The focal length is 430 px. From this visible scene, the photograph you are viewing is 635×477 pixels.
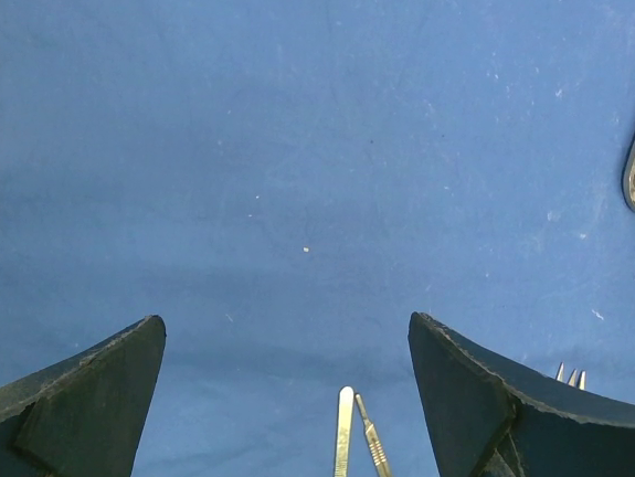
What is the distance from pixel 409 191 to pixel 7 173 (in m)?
0.252

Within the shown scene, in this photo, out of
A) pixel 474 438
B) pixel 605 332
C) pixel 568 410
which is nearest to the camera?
pixel 568 410

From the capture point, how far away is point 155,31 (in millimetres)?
253

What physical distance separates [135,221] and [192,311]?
0.067 m

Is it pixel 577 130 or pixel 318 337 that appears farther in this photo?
pixel 577 130

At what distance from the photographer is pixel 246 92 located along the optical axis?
27.2cm

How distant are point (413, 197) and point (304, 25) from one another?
0.452ft

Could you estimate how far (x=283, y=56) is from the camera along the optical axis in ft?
0.910

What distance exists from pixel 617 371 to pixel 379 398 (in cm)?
24.7

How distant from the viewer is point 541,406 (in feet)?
0.231

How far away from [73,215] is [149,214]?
0.042 m

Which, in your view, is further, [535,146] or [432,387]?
[535,146]

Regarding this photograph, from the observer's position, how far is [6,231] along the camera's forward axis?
0.238 m

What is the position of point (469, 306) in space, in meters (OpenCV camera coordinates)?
(0.120, 0.053, 0.338)

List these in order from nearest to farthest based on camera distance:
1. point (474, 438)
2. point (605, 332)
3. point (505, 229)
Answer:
1. point (474, 438)
2. point (505, 229)
3. point (605, 332)

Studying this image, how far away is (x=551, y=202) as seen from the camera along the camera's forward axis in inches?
13.98

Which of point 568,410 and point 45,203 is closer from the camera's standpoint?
point 568,410

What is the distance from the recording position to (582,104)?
1.166 feet

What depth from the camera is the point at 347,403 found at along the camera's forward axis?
0.316 m

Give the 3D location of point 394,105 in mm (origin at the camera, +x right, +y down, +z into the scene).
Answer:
(54, -93, 305)

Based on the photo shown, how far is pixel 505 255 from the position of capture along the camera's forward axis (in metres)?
0.344

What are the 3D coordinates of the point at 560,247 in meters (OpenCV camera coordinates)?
(0.204, 0.008, 0.361)
